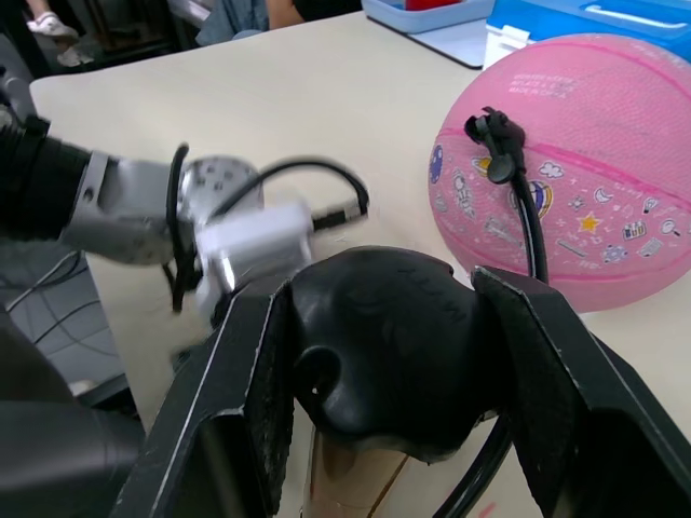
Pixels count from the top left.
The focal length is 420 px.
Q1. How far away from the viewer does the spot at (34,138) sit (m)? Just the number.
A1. 0.236

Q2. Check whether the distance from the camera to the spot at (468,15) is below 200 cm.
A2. yes

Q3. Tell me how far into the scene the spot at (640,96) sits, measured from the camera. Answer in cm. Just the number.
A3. 20.4

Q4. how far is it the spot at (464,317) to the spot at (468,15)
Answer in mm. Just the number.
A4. 806

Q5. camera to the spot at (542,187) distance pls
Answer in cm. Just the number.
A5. 21.5

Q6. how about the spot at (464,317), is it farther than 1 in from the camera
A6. yes

